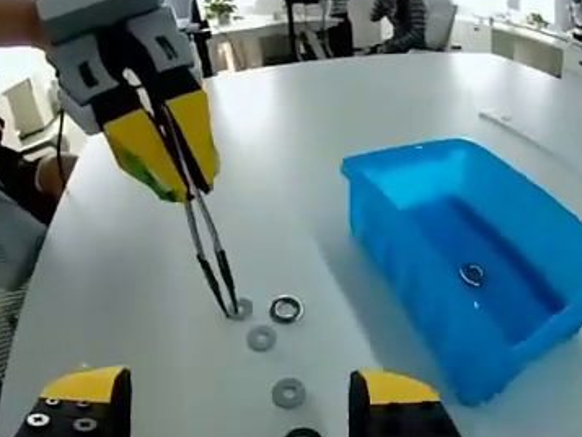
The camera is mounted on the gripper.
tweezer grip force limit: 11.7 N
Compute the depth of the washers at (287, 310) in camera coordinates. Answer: 0.197m
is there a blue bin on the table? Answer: Yes, there's a blue bin on the right side of the table.
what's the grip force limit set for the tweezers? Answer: 11.7 N
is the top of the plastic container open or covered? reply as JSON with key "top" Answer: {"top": "open"}
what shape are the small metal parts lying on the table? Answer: flat round rings
